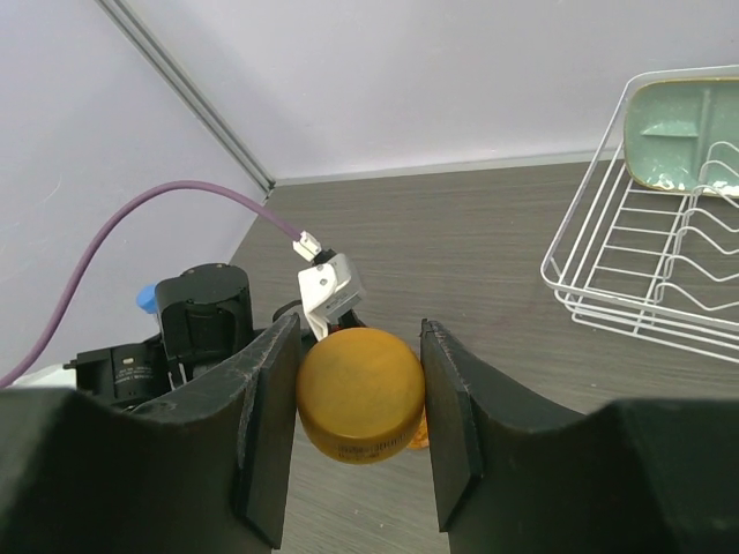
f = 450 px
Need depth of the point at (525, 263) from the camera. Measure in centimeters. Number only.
58.4
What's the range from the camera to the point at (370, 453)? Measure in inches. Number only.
4.8
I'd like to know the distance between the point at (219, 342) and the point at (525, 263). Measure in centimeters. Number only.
40.0
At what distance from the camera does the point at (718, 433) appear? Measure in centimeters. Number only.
3.3
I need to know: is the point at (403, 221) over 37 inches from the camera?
nope
